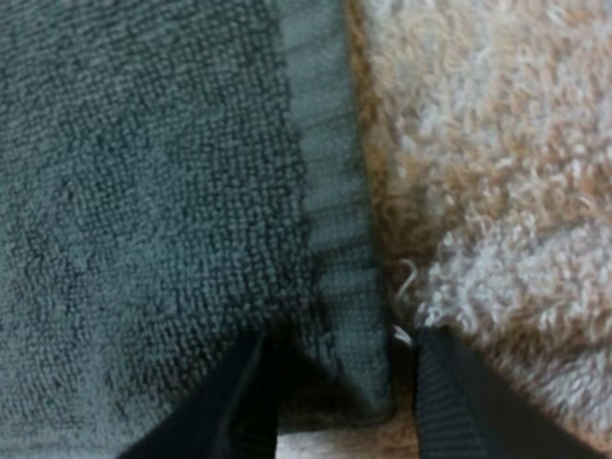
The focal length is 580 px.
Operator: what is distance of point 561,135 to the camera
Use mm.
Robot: 106 millimeters
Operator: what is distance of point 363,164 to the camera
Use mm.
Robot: 116 millimeters
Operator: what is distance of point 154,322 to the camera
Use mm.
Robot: 137 millimeters
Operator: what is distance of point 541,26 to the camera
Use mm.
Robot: 104 millimeters
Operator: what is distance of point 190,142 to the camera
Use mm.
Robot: 127 millimeters
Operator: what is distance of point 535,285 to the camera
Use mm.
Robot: 113 millimeters
